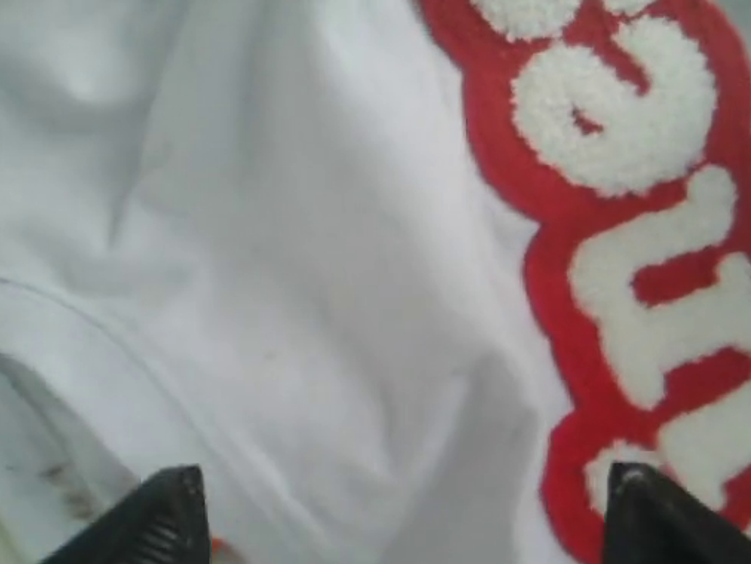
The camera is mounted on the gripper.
**Please say if the lettering at (670, 342) is on the left or right of the tool.**
Relative to the end effector, the lettering at (670, 342) falls on the right.

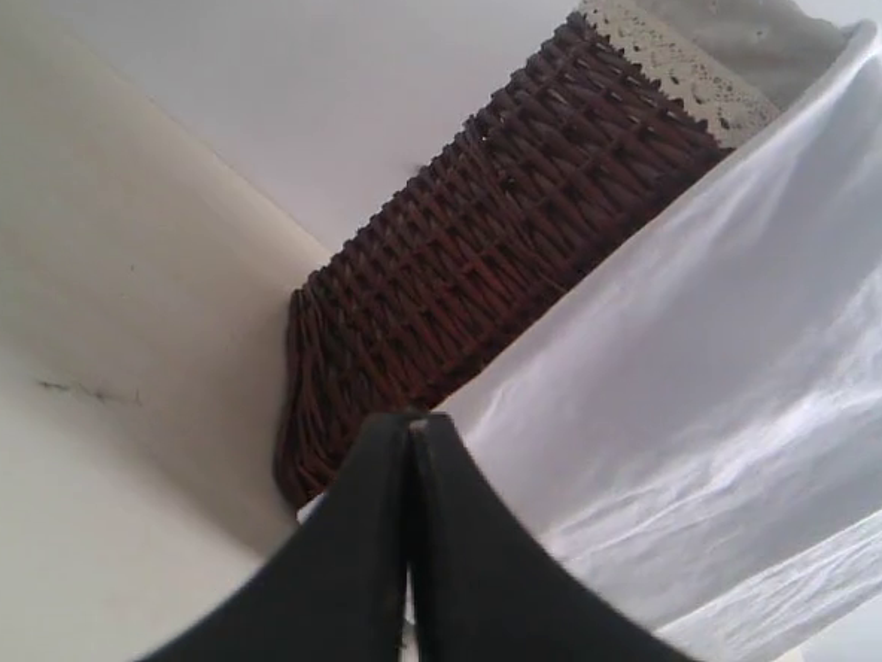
**Please say if the dark wicker basket at (496, 260) is on the left or right of the tool.**
Relative to the end effector, the dark wicker basket at (496, 260) falls on the right.

